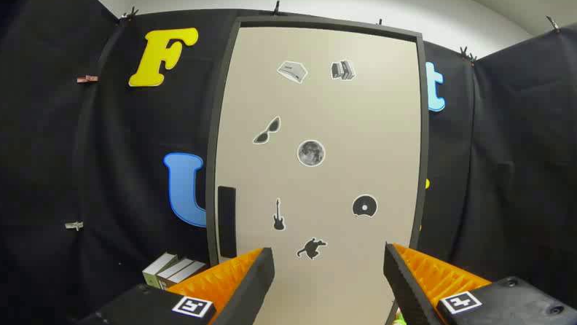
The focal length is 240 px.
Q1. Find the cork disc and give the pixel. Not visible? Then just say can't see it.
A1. can't see it

Q2. Quick check: how far is the surface at x=229, y=124 from the surface at x=450, y=294 (inches)? No need to be exact.
A2. That's roughly 15 inches.

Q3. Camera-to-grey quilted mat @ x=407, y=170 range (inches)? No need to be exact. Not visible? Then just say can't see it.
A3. can't see it

Q4. How far into the scene is the record-like disc @ x=366, y=206, counting from the camera (inches)? No need to be exact. Not visible? Then just say can't see it.
A4. I'd estimate 15 inches.

Q5. How much distance separates the camera from the surface at x=479, y=103 (inches)? No need to be exact.
A5. Depth: 36 inches.

Q6. please estimate depth for the dark vertical handle @ x=226, y=221
In inches, please. No need to be exact. Not visible? Then just say can't see it.
A6. Around 16 inches.

